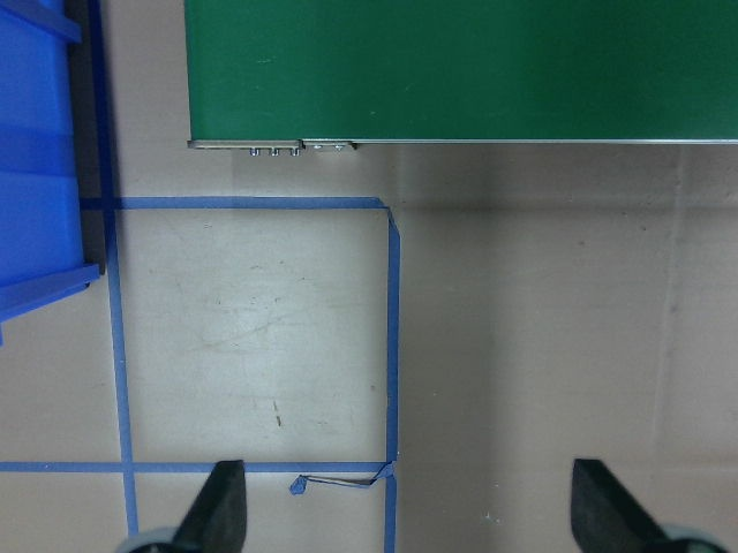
Depth-wise, the point at (243, 288) exceeds the point at (709, 58) by 3.7 inches.
The 3D distance between the point at (283, 63) and the point at (157, 50) comes to 5.3 inches.
Along the camera's viewing axis, the point at (57, 108) is 16.1 inches out.
In this image, the depth of the point at (165, 485) is roughly 19.3 inches.
Relative to the camera, the point at (157, 50) sits at a depth of 16.9 inches.
